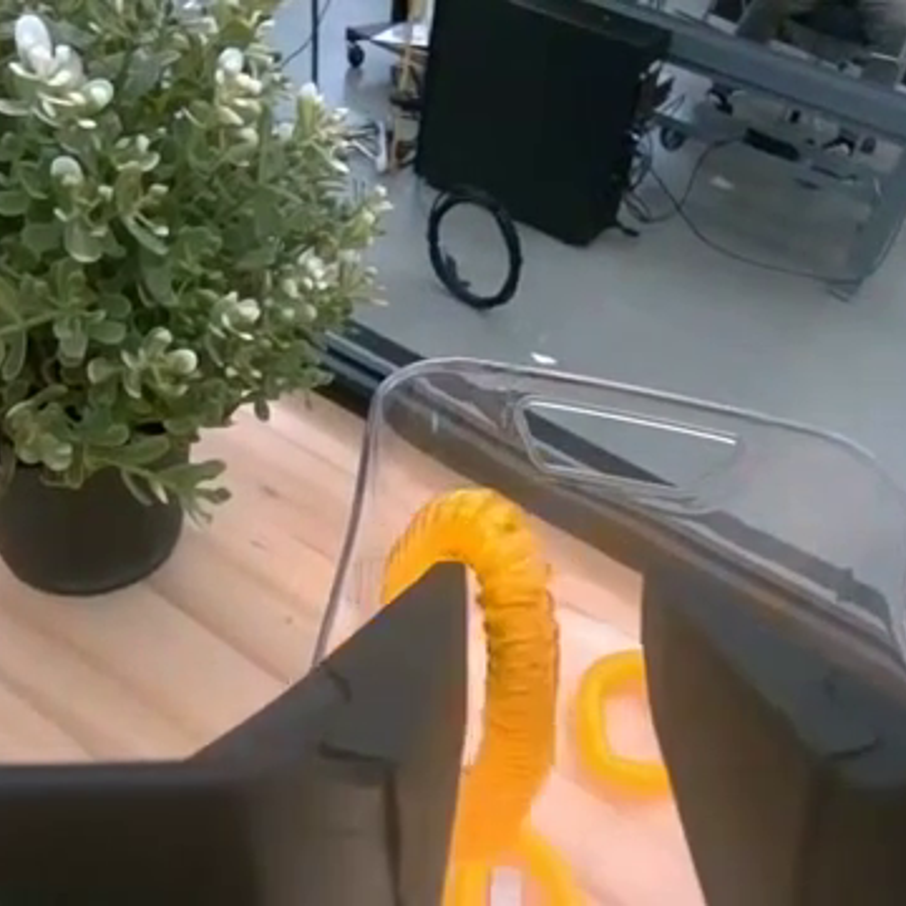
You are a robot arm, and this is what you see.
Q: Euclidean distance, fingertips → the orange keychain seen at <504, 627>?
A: 0.009 m
